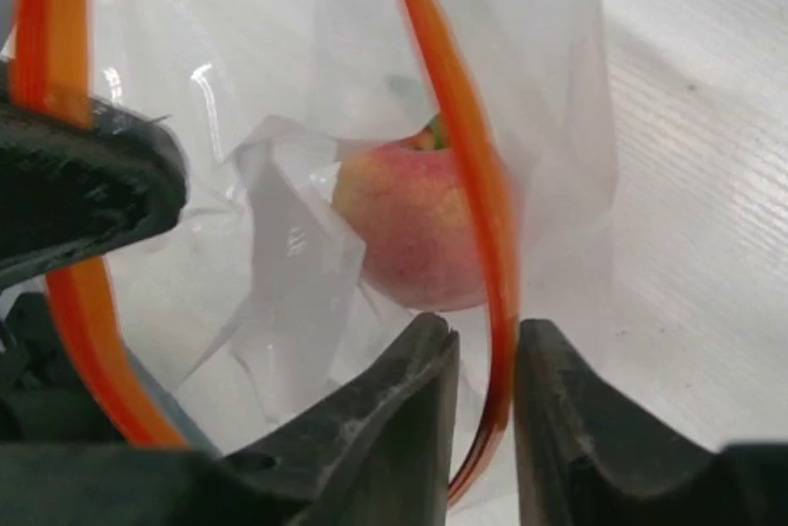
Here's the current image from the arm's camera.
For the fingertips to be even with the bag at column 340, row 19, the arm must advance 25.9 centimeters.
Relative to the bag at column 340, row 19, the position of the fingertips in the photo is lower.
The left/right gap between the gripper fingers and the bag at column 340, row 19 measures 8.2 centimeters to the left.
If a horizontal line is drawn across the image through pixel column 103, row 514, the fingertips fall above it.
